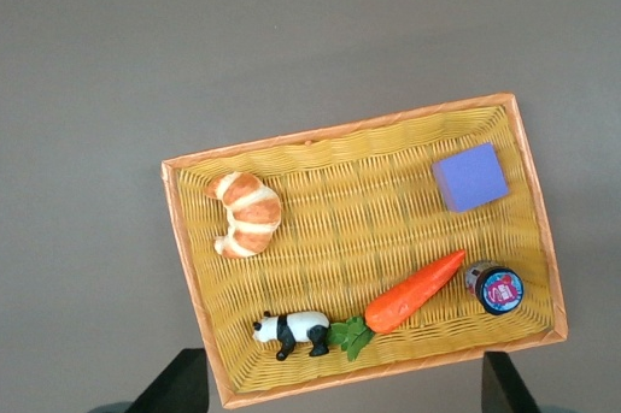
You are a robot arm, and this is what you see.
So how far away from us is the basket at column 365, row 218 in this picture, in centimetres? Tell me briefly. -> Maybe 57.3 cm.
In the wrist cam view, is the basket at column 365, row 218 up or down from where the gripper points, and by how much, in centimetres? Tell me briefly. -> About 0.7 cm up.
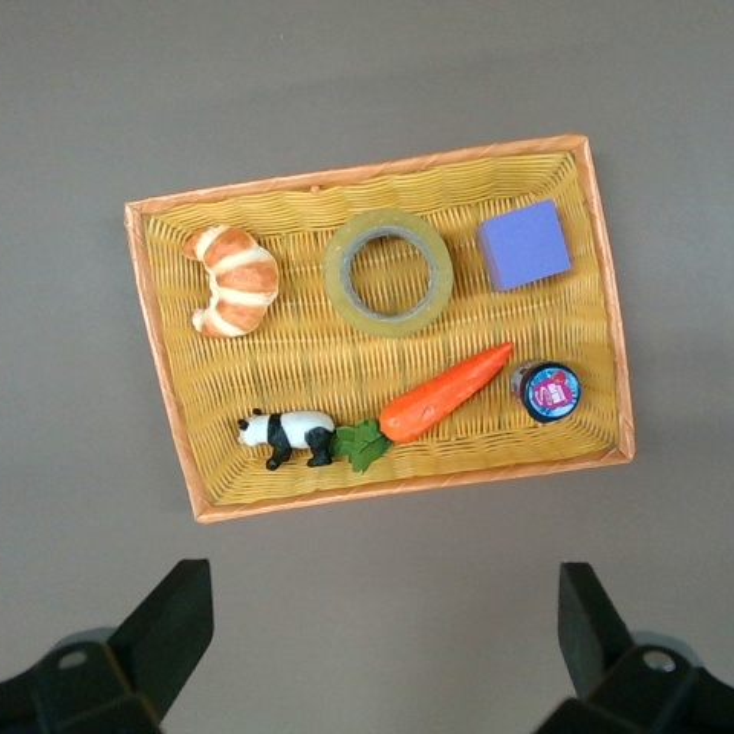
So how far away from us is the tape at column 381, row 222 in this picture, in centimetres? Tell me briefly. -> Maybe 50.6 cm.
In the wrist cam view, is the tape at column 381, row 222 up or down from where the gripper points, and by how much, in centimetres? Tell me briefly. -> About 16.0 cm up.
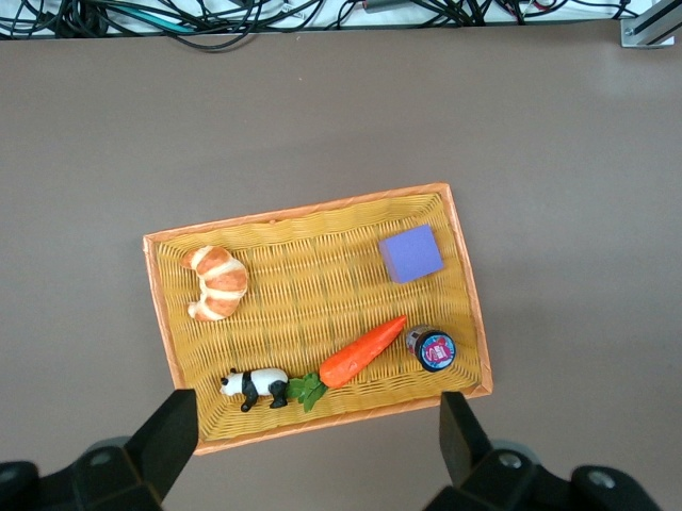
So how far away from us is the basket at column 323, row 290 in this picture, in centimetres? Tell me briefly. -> Maybe 58.5 cm.
